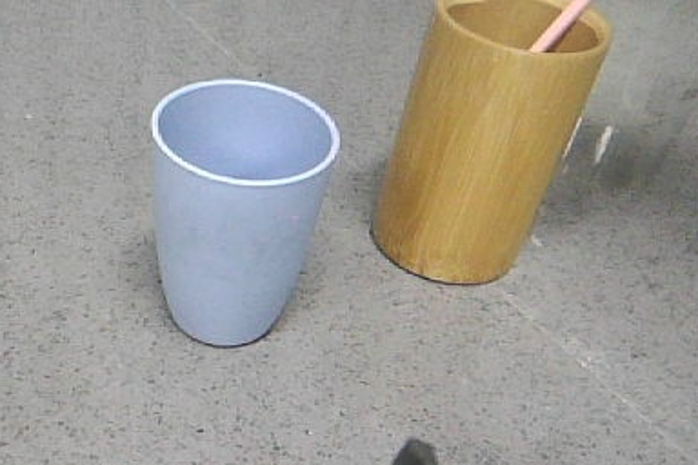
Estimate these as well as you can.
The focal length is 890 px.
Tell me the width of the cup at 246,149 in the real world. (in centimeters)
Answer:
7.0 cm
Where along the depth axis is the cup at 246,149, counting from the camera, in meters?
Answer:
0.414 m
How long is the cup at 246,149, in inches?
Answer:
4.7 in
